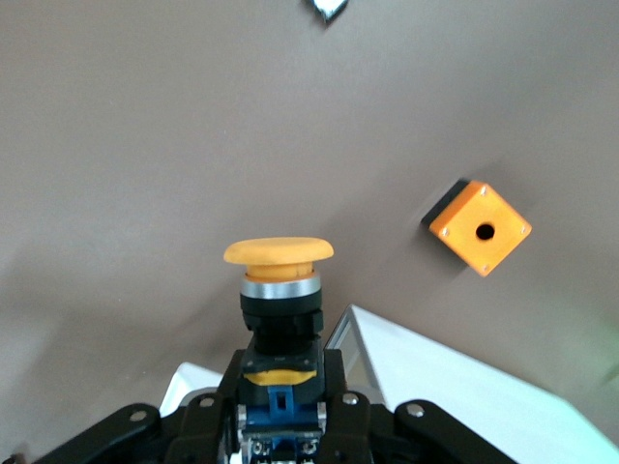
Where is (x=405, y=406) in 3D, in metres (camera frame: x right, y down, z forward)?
(0.028, 0.052, 0.111)

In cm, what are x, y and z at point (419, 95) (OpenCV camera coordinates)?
(12.2, -15.8, 42.4)

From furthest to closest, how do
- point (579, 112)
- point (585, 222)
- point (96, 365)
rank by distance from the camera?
1. point (96, 365)
2. point (585, 222)
3. point (579, 112)

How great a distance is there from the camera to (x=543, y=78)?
0.422 m

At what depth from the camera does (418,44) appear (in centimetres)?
41.0

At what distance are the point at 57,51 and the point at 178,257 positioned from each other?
0.856 feet

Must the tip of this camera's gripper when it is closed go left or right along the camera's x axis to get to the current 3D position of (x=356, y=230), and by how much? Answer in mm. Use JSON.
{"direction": "right", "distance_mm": 66}

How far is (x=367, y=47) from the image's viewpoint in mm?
409

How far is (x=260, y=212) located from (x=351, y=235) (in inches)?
4.55

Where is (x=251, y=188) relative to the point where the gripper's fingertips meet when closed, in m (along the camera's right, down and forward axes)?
(-0.061, -0.113, 0.285)

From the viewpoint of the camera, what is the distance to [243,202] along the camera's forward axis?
0.452 metres

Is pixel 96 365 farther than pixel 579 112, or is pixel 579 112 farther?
pixel 96 365

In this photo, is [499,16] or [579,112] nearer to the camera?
[499,16]

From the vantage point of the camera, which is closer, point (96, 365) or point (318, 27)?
point (318, 27)

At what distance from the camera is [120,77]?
41.1 centimetres

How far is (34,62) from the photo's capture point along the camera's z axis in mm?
404

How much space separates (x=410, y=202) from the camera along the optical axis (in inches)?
18.00

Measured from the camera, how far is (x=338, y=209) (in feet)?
1.501

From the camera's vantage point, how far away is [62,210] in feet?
1.473

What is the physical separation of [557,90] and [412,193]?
200 millimetres

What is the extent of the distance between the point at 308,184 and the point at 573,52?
332mm

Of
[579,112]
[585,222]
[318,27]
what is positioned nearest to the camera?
[318,27]

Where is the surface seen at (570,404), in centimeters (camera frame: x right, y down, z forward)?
(37.7, 25.0, 54.1)

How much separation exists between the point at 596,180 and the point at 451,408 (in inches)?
13.29

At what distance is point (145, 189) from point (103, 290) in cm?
14.7

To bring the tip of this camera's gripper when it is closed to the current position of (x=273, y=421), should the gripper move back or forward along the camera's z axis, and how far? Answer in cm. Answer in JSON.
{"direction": "back", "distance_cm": 3.4}

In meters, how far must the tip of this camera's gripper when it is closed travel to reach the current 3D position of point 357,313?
0.310
